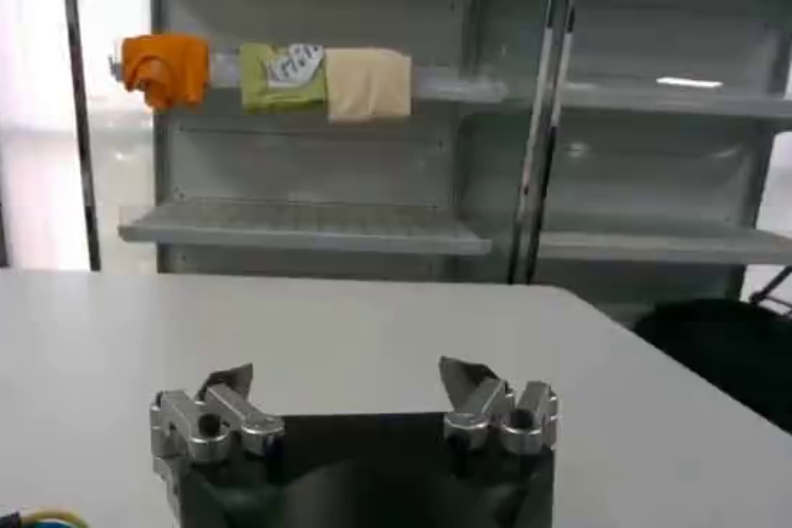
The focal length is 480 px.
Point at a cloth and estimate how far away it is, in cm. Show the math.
Position in the image: (165, 59)
Edges: (122, 72), (208, 72)
Size in pixels = 208 - 122 = 86 px
Real size: about 18.9 cm
Distance from the camera = focal length * real size / size in pixels = 480 * 18.9 / 86 = 105.5 cm
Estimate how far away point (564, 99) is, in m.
1.05
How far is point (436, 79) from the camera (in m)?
1.09
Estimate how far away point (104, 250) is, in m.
1.18
